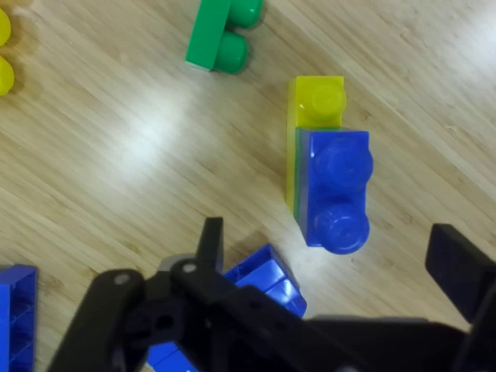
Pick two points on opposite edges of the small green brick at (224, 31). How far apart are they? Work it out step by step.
Physical size ≈ 3.4 cm
Edges: (194, 22), (244, 37)
Apparent size = √((244 − 194)² + (37 − 22)²) = 52 px
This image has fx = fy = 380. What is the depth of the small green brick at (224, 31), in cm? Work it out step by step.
Distance from the camera = focal length × physical size ÷ apparent size = 380 × 3.4 ÷ 52 = 24.8 cm
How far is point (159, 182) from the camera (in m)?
0.299
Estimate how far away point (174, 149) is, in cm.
29.3
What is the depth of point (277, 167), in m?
0.300
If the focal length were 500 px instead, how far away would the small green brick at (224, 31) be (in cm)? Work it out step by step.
Distance from the camera = focal length × physical size ÷ apparent size = 500 × 3.4 ÷ 52 = 32.7 cm
